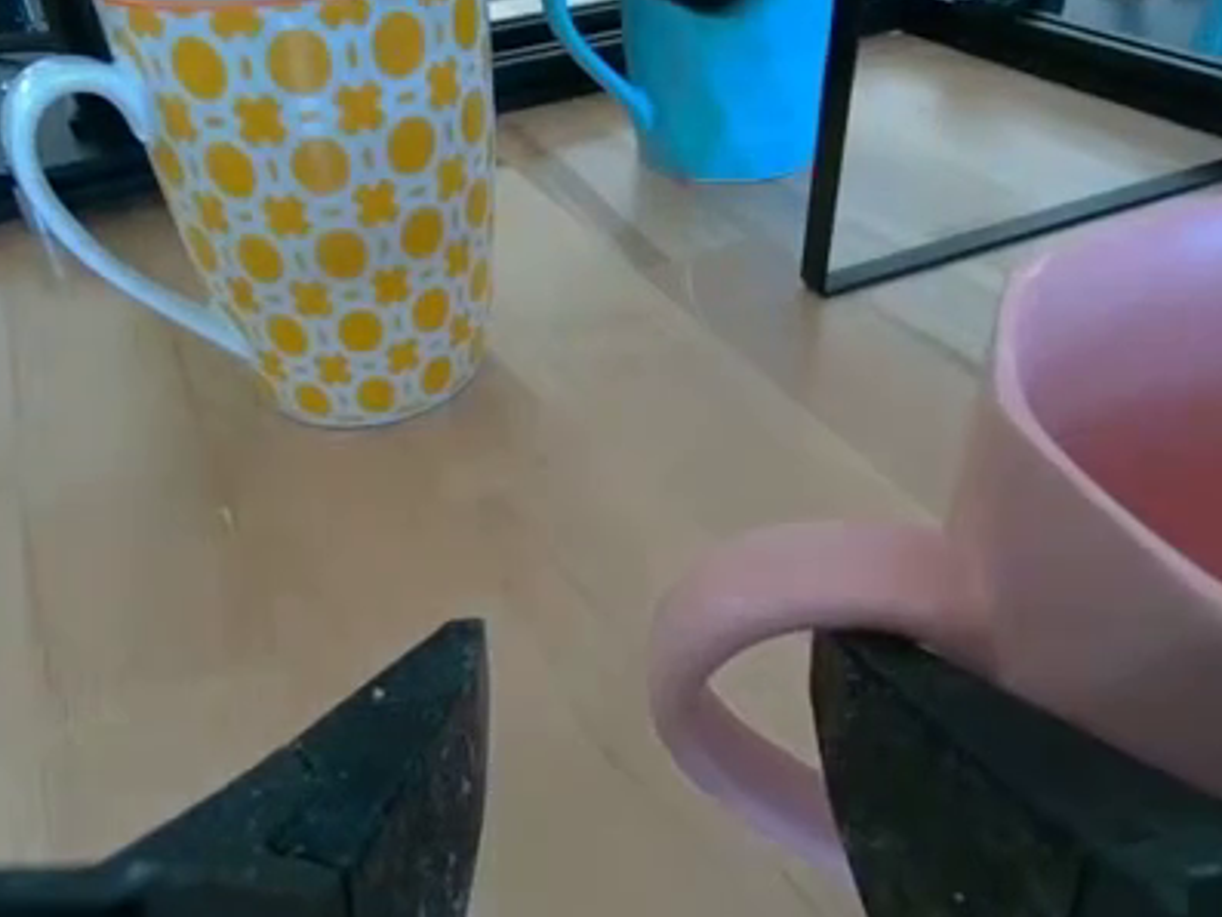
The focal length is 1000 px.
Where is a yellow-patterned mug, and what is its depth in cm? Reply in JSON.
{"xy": [297, 78], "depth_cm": 19.9}
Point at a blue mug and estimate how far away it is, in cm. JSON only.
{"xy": [715, 93], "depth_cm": 35.0}
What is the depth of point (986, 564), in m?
0.09
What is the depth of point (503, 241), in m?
0.35
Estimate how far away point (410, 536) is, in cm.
22.8
